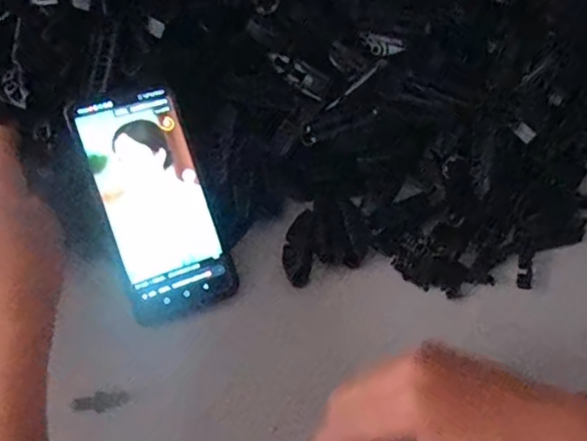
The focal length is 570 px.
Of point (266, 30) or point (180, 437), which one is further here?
point (266, 30)

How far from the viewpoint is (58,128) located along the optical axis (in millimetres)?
411

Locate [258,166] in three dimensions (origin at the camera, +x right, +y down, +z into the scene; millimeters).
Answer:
(-29, -45, 474)

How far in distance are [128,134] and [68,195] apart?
0.202 ft

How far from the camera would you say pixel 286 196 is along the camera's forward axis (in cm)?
47.7

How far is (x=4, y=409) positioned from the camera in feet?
0.99

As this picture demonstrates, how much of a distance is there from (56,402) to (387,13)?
42.1 cm

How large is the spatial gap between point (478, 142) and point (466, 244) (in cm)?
9.1

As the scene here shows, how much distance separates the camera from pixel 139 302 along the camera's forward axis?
0.41 metres

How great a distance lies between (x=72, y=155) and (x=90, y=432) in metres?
0.19

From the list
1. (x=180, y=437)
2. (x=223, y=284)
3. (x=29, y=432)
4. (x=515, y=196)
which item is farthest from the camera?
(x=515, y=196)

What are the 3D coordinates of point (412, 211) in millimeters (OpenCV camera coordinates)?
(100, -7, 477)

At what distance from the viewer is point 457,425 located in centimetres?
30.8

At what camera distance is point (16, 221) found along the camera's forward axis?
34.6cm

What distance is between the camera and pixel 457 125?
492 mm

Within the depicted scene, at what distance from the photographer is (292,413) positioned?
16.08 inches

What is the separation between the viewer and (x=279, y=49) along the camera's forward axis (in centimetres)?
48.8

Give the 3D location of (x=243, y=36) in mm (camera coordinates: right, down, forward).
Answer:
(-42, -155, 479)

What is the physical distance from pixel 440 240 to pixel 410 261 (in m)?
0.03

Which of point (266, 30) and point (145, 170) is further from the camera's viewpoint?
point (266, 30)

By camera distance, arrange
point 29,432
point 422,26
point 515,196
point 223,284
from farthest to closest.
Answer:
point 422,26 → point 515,196 → point 223,284 → point 29,432

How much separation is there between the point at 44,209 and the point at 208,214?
11.8 cm

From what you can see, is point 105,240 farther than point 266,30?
No
